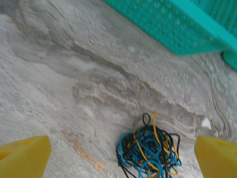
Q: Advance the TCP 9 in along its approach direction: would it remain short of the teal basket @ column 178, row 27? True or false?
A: False
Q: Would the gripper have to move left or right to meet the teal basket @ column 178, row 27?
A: Right!
